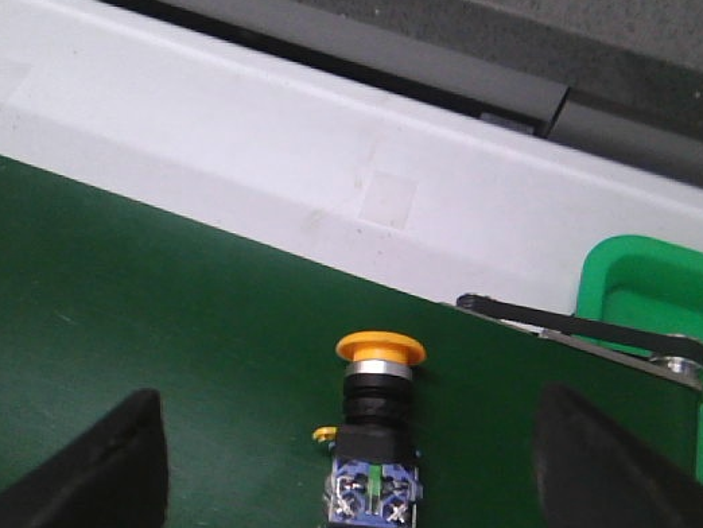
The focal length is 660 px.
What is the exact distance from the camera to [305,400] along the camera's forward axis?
291 millimetres

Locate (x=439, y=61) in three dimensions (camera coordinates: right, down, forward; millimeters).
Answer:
(59, -136, 443)

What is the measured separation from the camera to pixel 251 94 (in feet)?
1.504

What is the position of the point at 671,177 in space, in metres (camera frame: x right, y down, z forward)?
(0.224, -0.061, 0.468)

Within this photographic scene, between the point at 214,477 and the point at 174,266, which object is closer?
the point at 214,477

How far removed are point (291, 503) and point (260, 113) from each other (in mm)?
272

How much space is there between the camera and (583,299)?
0.367 meters

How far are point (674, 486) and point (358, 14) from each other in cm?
39.1

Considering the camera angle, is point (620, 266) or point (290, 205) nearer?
point (620, 266)

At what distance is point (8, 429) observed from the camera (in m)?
0.274

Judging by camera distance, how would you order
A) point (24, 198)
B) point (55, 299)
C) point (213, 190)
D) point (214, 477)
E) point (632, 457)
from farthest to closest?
point (213, 190), point (24, 198), point (55, 299), point (214, 477), point (632, 457)

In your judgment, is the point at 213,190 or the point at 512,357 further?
the point at 213,190

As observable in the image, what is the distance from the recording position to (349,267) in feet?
1.307

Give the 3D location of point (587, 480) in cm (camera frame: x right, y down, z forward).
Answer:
(3.0, 2.7, 8.5)

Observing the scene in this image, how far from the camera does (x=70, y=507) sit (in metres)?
0.079

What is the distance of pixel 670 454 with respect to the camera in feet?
0.956

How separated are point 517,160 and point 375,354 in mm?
228

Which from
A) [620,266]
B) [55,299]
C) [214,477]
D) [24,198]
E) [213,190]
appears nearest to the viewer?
[214,477]

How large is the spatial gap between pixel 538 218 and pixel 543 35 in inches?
4.43

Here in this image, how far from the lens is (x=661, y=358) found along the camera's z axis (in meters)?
0.314

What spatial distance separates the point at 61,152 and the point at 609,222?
1.158 ft

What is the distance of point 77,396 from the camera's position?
28.3 cm

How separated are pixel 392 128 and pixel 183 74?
0.492 ft
